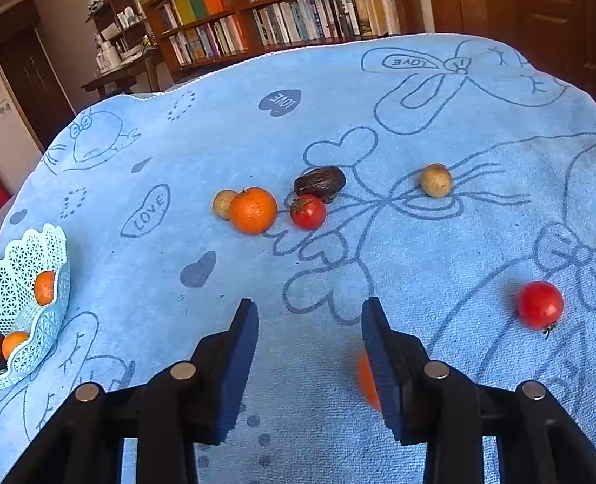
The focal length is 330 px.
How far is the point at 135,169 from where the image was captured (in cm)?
42.4

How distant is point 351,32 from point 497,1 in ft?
2.14

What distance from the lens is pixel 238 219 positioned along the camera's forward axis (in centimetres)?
26.2

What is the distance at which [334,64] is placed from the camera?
1.537 feet

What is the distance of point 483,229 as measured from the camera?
21.0 centimetres

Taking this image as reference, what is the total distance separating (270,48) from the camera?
1462 mm

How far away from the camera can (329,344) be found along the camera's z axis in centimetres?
19.2

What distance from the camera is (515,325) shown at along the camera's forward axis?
0.16m

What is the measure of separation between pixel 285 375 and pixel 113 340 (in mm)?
153

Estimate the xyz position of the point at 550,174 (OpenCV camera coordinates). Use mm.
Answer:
(207, -52, 212)

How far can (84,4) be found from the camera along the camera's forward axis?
7.516 feet

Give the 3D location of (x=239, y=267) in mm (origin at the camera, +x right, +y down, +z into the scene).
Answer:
(-45, 20, 255)

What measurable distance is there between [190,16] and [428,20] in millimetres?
1381

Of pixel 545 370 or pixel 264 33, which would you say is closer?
pixel 545 370

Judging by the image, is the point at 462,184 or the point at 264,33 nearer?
the point at 462,184

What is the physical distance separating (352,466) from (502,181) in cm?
23.5

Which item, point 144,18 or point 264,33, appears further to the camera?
point 144,18
